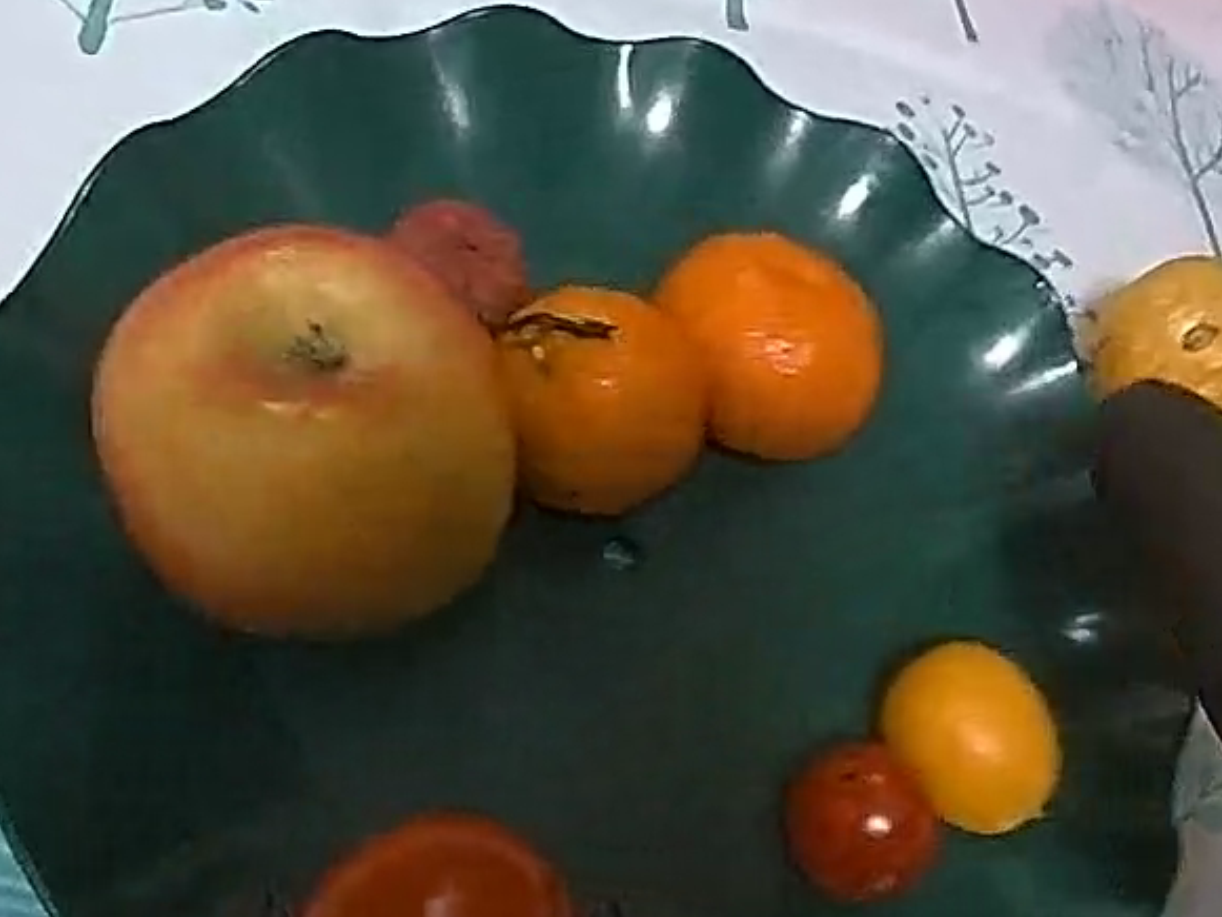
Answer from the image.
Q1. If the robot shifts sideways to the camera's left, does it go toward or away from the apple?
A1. toward

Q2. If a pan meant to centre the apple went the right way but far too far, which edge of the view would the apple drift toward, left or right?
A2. right

